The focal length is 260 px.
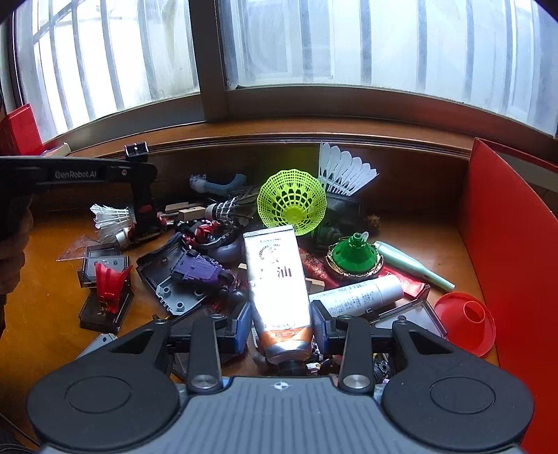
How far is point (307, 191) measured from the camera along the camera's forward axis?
9.09 inches

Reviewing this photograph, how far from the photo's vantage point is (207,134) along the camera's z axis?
1.039ft

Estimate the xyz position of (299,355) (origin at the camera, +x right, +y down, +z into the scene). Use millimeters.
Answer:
(9, 55, 121)

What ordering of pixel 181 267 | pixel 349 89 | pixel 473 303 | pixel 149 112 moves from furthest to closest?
pixel 149 112, pixel 349 89, pixel 181 267, pixel 473 303

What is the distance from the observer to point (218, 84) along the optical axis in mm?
335

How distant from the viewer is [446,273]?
0.234 metres

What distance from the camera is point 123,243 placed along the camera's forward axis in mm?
289

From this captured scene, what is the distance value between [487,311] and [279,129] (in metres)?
0.310

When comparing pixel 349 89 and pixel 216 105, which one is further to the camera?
pixel 216 105

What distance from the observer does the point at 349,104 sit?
0.333 metres

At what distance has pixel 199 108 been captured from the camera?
1.266 ft

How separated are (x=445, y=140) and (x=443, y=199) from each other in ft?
0.266

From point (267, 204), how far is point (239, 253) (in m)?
0.060

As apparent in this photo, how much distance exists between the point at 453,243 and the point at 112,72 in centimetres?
77.2

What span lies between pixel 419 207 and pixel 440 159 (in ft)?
0.233

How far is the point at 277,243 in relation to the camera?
163mm

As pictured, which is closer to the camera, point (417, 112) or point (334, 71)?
point (417, 112)

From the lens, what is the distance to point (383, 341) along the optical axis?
84 millimetres

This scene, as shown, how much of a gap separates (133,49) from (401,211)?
2.123 ft

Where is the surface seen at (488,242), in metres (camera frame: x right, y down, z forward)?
(0.215, -0.002, 0.208)

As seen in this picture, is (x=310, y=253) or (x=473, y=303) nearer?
(x=473, y=303)

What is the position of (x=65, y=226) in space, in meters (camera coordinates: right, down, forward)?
(-0.402, -0.032, 0.364)

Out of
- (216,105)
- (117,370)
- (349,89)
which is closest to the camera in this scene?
(117,370)
